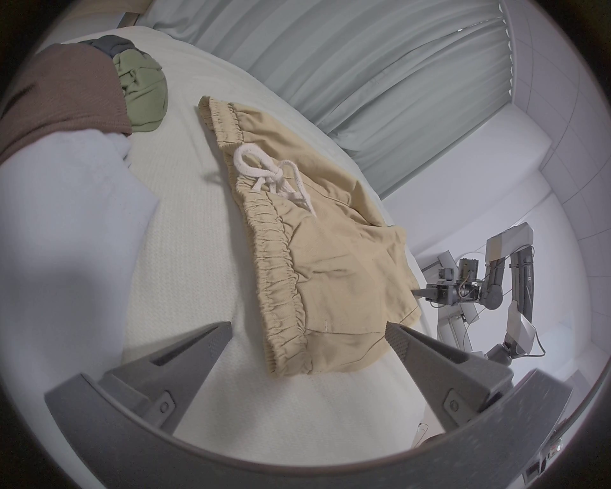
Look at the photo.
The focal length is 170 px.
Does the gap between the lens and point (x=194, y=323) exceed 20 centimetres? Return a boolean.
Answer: false
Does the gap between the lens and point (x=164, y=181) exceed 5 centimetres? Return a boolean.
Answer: true
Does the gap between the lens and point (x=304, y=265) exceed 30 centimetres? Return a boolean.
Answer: false
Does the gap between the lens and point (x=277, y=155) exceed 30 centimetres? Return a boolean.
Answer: false
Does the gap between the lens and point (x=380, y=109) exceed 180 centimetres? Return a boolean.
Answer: false
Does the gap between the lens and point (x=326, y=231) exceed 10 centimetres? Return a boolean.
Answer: true
